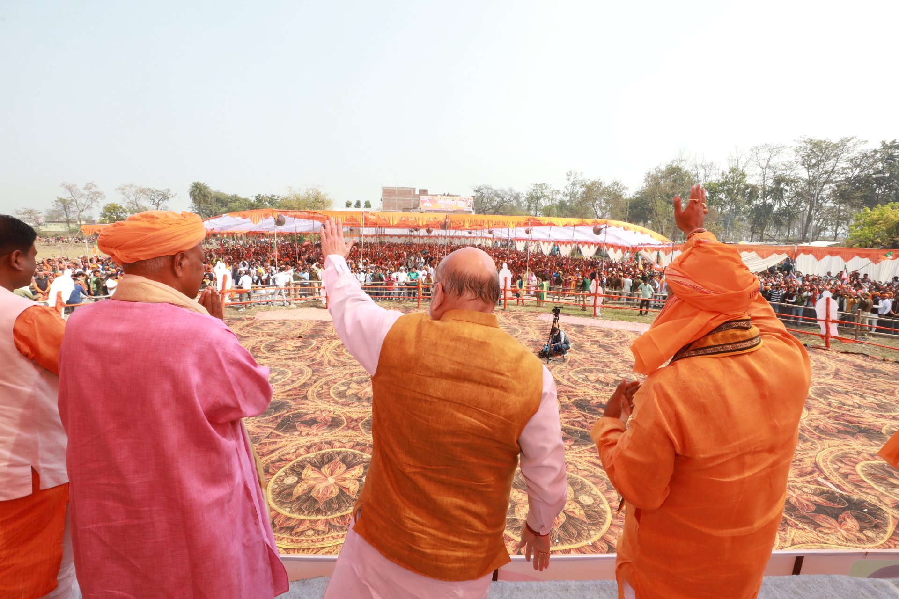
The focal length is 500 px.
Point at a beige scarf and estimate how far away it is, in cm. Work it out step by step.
Position in the image: (180, 300)
Opposite edges: (136, 275), (266, 485)
Size in the image = sqrt((266 - 136)^2 + (485 - 275)^2) = 247 px
Physical size: about 62.2 cm
Distance = focal length * physical size / size in the image = 500 * 62.2 / 247 = 125.9 cm
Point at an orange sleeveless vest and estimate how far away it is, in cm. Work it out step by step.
Position in the image: (445, 442)
Opposite edges: (429, 576), (464, 310)
Size in the image = sqrt((464 - 429)^2 + (576 - 310)^2) = 268 px
Physical size: about 66.9 cm
Distance = focal length * physical size / size in the image = 500 * 66.9 / 268 = 124.8 cm
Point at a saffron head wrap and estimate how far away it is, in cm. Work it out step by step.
Position in the image: (696, 299)
Opposite edges: (637, 371), (736, 251)
Size in the image = sqrt((736 - 637)^2 + (371 - 251)^2) = 156 px
Physical size: about 39.1 cm
Distance = focal length * physical size / size in the image = 500 * 39.1 / 156 = 125.3 cm
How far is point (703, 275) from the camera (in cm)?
123.8
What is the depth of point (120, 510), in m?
1.240
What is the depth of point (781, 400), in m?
1.222
